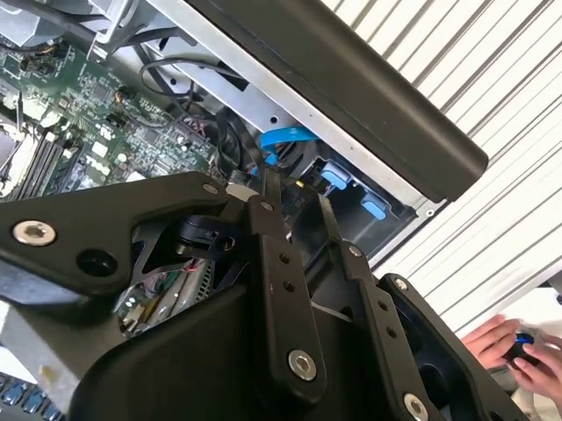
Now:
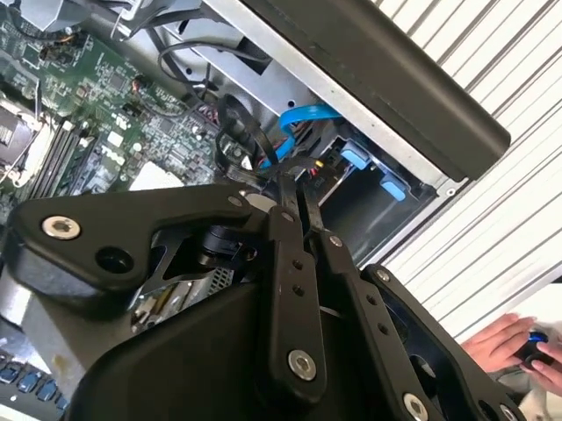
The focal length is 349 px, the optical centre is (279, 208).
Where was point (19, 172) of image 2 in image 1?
[2, 182]
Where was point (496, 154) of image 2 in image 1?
[474, 175]
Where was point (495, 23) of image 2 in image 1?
[479, 35]
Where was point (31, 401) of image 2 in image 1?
[16, 413]
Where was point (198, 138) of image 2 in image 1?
[184, 148]
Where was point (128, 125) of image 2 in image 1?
[113, 136]
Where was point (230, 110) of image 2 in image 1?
[215, 121]
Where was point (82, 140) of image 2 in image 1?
[65, 151]
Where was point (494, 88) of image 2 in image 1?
[479, 98]
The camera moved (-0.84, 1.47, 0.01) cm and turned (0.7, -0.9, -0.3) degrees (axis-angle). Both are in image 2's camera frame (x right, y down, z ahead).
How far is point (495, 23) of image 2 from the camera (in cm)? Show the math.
Match in image 1: (479, 35)
Lens distortion: small
Corrected for the turn = (479, 35) rotated by (-0.7, 0.9, 0.3) degrees = (486, 40)
Parallax in y = 40 - 23 = 17 px
Pixels from centre = 40 - 208 = -168 px
Depth = (focal length · move down - pixels from centre · move ahead) / parallax = (349 · 1.47 - (-168) · 0.01) / 17 = (513.03 - (-1.68)) / 17 = 514.71 / 17 = 30.3 cm
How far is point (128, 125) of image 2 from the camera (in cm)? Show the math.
Match in image 1: (113, 136)
Lens distortion: small
Corrected for the turn = (113, 136) rotated by (-0.7, 0.9, 0.3) degrees = (120, 140)
Parallax in y = 140 - 125 = 15 px
Pixels from centre = 140 - 208 = -68 px
Depth = (focal length · move down - pixels from centre · move ahead) / parallax = (349 · 1.47 - (-68) · 0.01) / 15 = (513.03 - (-0.68)) / 15 = 513.71 / 15 = 34.2 cm
